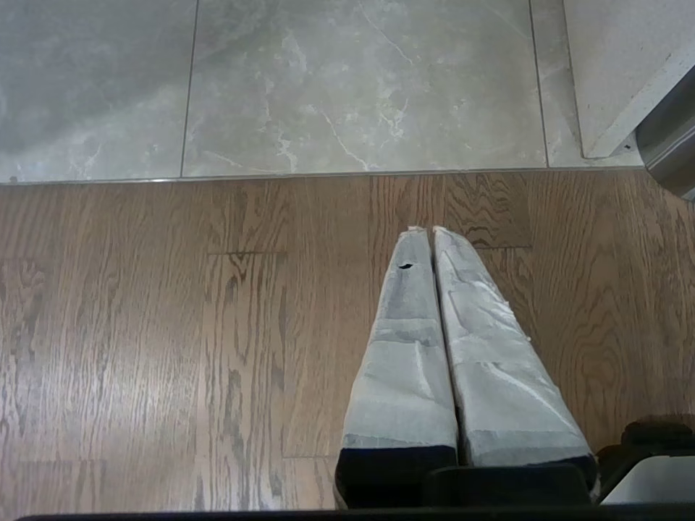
### How much is the distance from the spot at column 122, row 112 to the spot at column 286, row 160 in cm? Format: JSON
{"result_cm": 30.5}

### What's the depth of the spot at column 688, row 346 in this frame in cm? Format: JSON
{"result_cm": 66.0}

### the depth at the spot at column 122, row 112 in cm? Format: JSON
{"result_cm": 85.2}

### Camera-to-spot at column 286, row 160 range in cm? Format: JSON
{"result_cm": 80.0}

